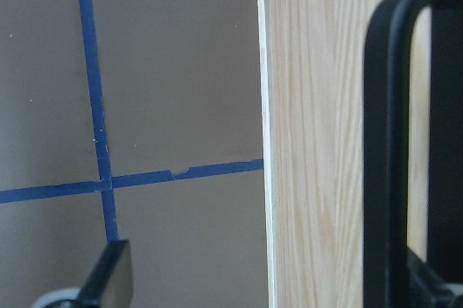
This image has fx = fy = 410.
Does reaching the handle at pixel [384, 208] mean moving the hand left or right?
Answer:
right
